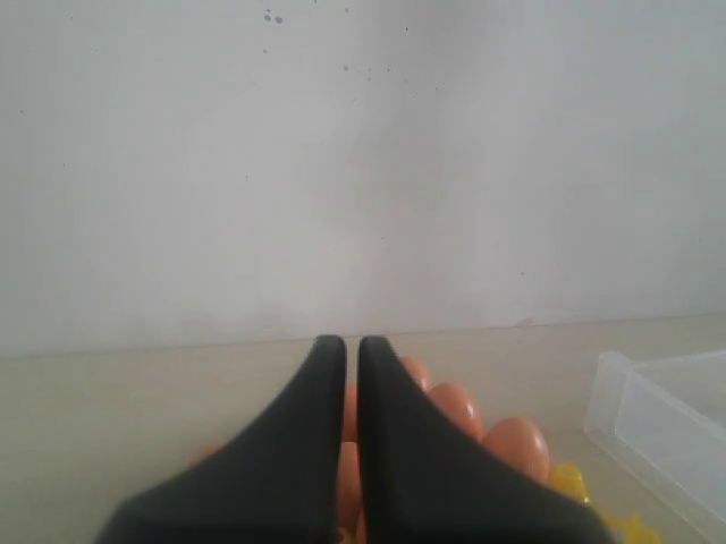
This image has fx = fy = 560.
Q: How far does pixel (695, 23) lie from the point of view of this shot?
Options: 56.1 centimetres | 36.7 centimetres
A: 56.1 centimetres
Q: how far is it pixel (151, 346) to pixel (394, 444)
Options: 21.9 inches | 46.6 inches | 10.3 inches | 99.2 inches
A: 21.9 inches
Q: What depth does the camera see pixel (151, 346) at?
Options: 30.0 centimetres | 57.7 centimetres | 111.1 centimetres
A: 57.7 centimetres
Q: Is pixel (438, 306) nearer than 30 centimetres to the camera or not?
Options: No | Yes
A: No
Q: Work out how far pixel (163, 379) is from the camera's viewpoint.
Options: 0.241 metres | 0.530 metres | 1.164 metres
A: 0.530 metres
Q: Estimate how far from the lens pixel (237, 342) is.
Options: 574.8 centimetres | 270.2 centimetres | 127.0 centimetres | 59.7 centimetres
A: 59.7 centimetres
